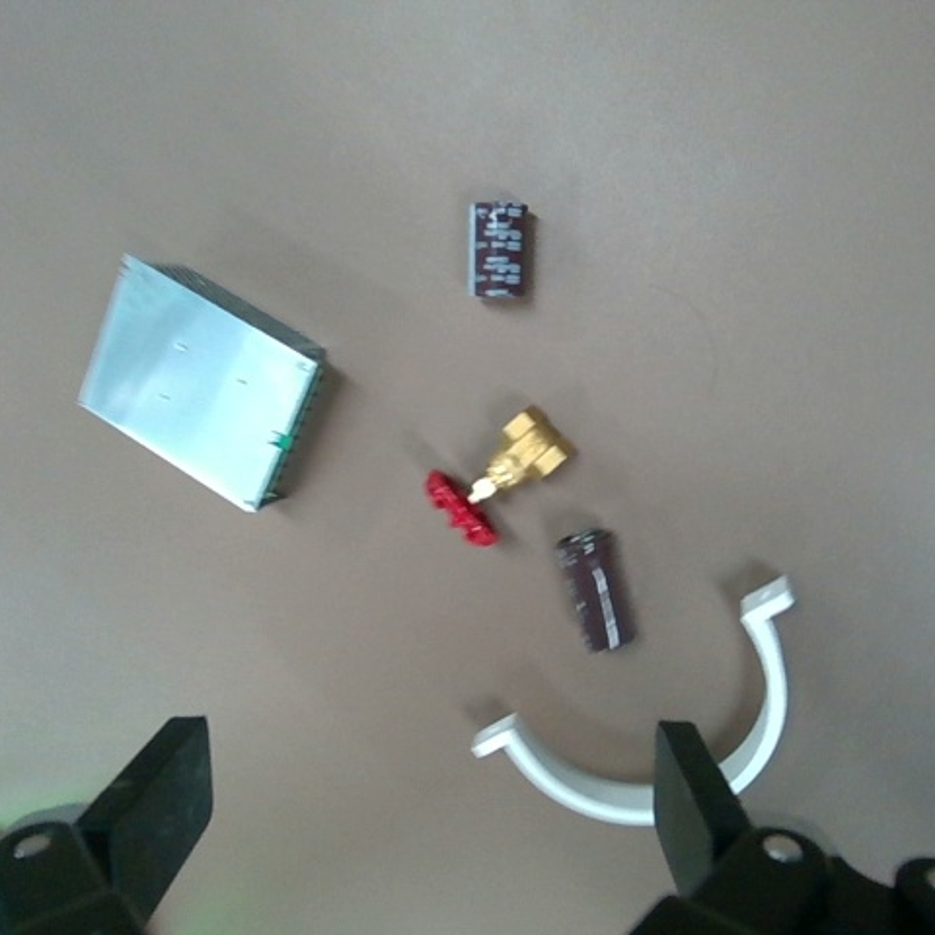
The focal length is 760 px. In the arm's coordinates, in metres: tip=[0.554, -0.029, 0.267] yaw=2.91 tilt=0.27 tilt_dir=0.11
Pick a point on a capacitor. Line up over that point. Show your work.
Capacitor: pixel (593, 587)
Where the gripper would land: (584, 503)
Offset right in the picture ≈ 0.008 m
Offset up in the picture ≈ -0.041 m
Picture right, in the arm's axes = (cos(yaw), sin(yaw)) = (cos(2.91), sin(2.91)) = (-0.973, 0.230)
Picture up, in the arm's axes = (-sin(yaw), cos(yaw)) = (-0.230, -0.973)
Move = offset right × picture right + offset up × picture up = 0.008 × (-0.973, 0.230) + (-0.041) × (-0.230, -0.973) = (0.002, 0.042) m
Target = tip + move = (0.554, -0.029) + (0.002, 0.042) = (0.556, 0.013) m
Distance to move = √(0.002² + 0.042²) = 0.042 m
Lined up to begin with (within 0.02 m)? 0.042 ≥ 0.02, so no
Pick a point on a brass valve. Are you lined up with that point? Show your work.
Brass valve: pixel (501, 476)
Where the gripper would land: (584, 503)
Offset right in the picture ≈ -0.041 m
Offset up in the picture ≈ 0.019 m
Picture right, in the arm's axes = (cos(yaw), sin(yaw)) = (cos(2.91), sin(2.91)) = (-0.973, 0.230)
Picture up, in the arm's axes = (-sin(yaw), cos(yaw)) = (-0.230, -0.973)
Move = offset right × picture right + offset up × picture up = -0.041 × (-0.973, 0.230) + 0.019 × (-0.230, -0.973) = (0.036, -0.028) m
Target = tip + move = (0.554, -0.029) + (0.036, -0.028) = (0.590, -0.057) m
Distance to move = √(0.036² + (-0.028)²) = 0.046 m
Lined up (within 0.02 m)? 0.046 ≥ 0.02, so no
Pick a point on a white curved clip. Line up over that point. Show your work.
White curved clip: pixel (770, 706)
Where the gripper would land: (584, 503)
Offset right in the picture ≈ 0.100 m
Offset up in the picture ≈ -0.099 m
Picture right, in the arm's axes = (cos(yaw), sin(yaw)) = (cos(2.91), sin(2.91)) = (-0.973, 0.230)
Picture up, in the arm's axes = (-sin(yaw), cos(yaw)) = (-0.230, -0.973)
Move = offset right × picture right + offset up × picture up = 0.100 × (-0.973, 0.230) + (-0.099) × (-0.230, -0.973) = (-0.075, 0.119) m
Target = tip + move = (0.554, -0.029) + (-0.075, 0.119) = (0.479, 0.090) m
Distance to move = √((-0.075)² + 0.119²) = 0.141 m
Lined up to begin with (within 0.02 m)? 0.141 ≥ 0.02, so no
